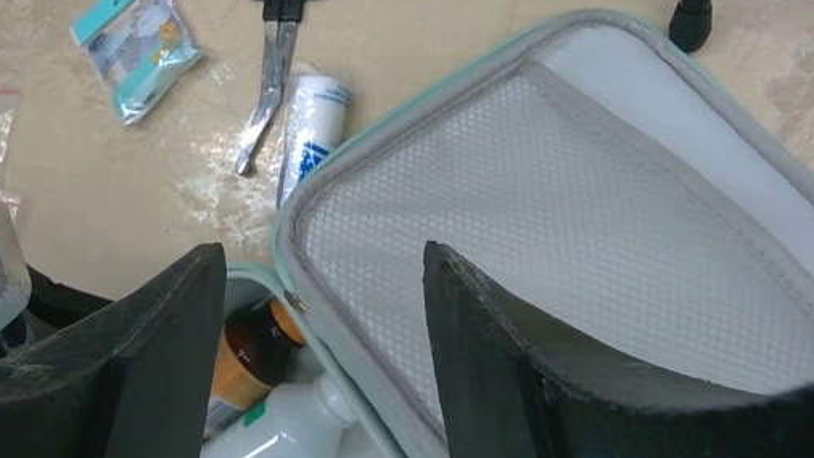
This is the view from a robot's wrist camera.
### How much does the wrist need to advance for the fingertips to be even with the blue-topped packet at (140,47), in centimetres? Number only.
24.0

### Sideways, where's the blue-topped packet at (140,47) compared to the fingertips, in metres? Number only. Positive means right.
-0.117

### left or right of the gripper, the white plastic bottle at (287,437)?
left

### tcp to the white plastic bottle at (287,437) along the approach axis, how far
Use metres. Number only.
0.018

